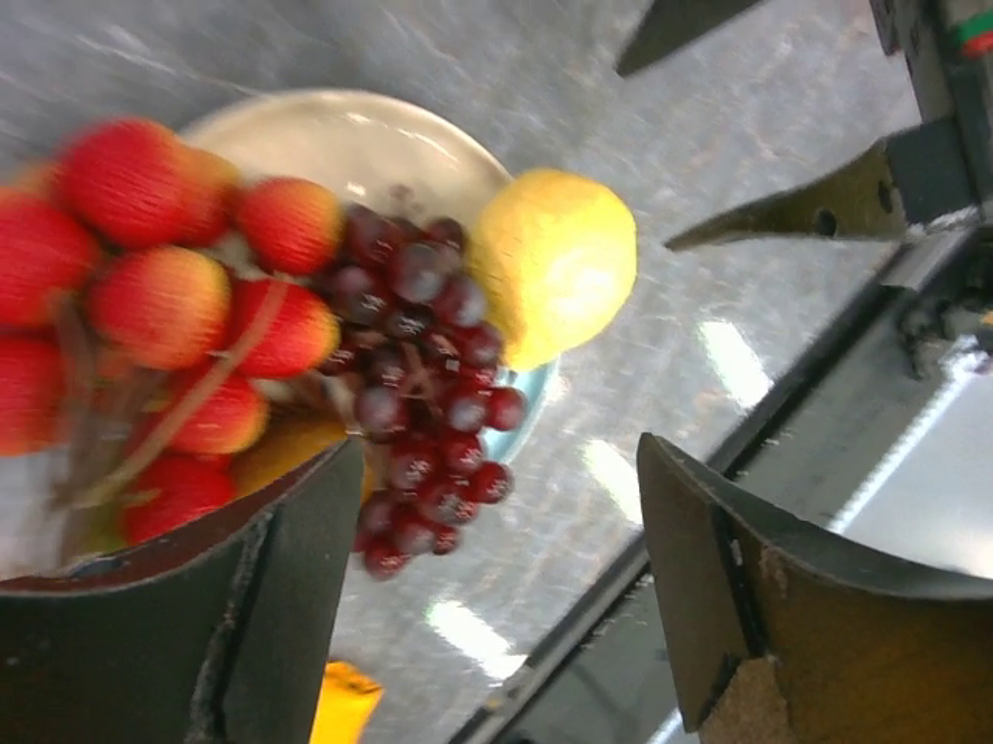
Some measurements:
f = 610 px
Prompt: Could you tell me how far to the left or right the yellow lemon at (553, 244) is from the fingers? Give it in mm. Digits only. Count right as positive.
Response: 21

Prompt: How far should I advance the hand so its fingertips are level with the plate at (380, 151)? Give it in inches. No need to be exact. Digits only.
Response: 7

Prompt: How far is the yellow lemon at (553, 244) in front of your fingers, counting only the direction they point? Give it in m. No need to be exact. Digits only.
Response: 0.11

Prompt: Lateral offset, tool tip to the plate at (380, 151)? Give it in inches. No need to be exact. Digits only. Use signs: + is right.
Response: -2

